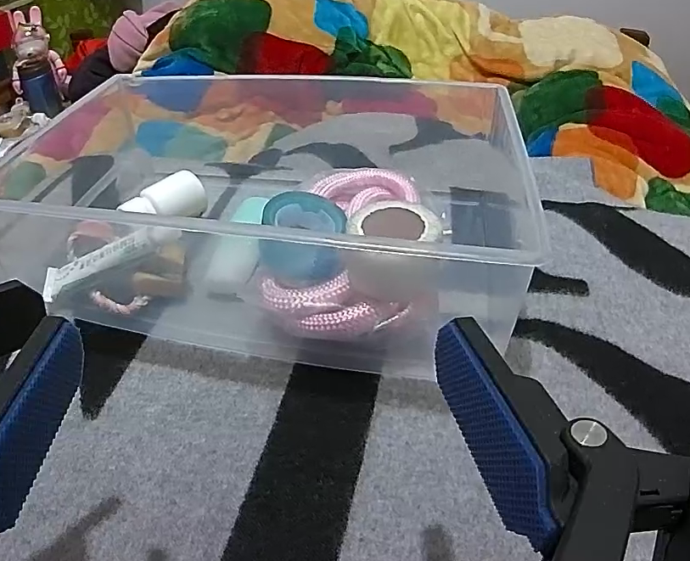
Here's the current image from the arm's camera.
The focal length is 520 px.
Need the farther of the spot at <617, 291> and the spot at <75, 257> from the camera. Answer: spot at <617, 291>
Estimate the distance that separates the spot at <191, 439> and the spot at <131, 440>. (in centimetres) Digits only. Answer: 2.5
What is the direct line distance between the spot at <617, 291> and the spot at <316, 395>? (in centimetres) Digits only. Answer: 16.4
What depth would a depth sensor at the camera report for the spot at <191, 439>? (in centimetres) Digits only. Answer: 19.6
